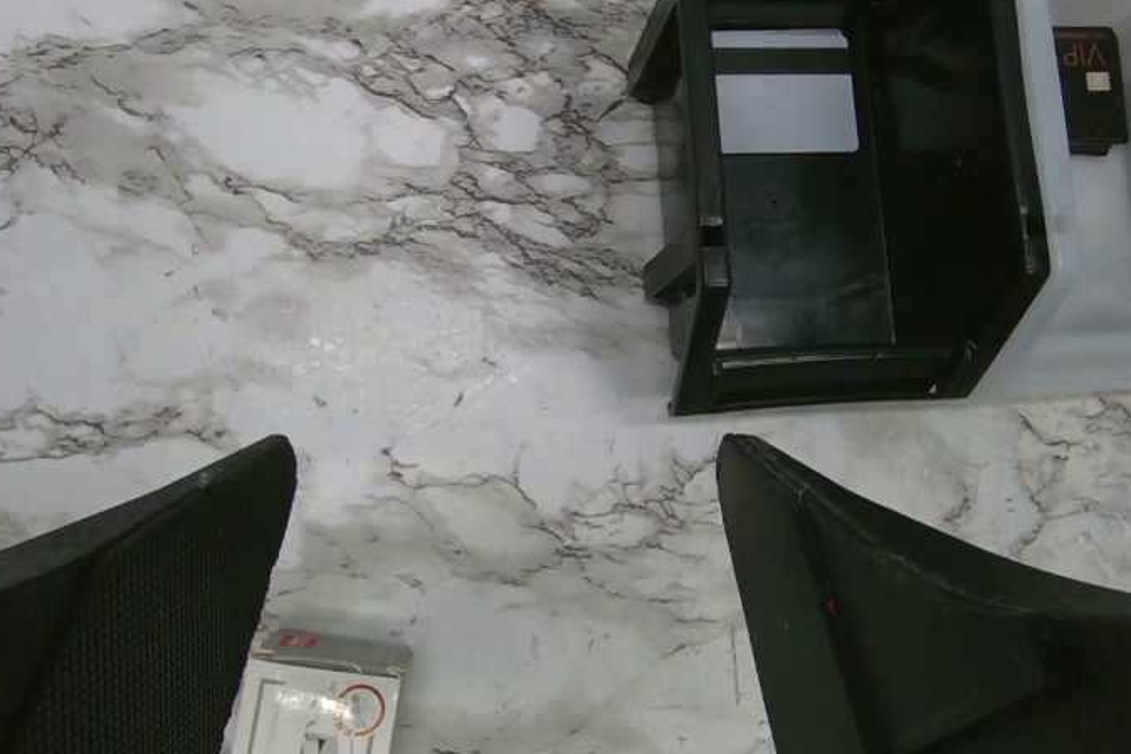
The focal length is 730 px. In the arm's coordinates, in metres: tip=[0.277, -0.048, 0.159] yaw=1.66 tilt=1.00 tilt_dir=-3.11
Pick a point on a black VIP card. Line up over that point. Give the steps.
Black VIP card: at (1086, 44)
Where the gripper would land: (487, 450)
Offset right in the image ≈ 0.270 m
Offset up in the image ≈ 0.183 m
Image right, in the arm's axes = (cos(yaw), sin(yaw)) = (cos(1.66), sin(1.66)) = (-0.089, 0.996)
Image up, in the arm's axes = (-sin(yaw), cos(yaw)) = (-0.996, -0.089)
Move = offset right × image right + offset up × image up = 0.270 × (-0.089, 0.996) + 0.183 × (-0.996, -0.089) = (-0.206, 0.253) m
New position = tip + move = (0.277, -0.048) + (-0.206, 0.253) = (0.071, 0.205) m
Distance to move = √((-0.206)² + 0.253²) = 0.326 m
Lined up already (within 0.02 m)? 0.326 ≥ 0.02, so no
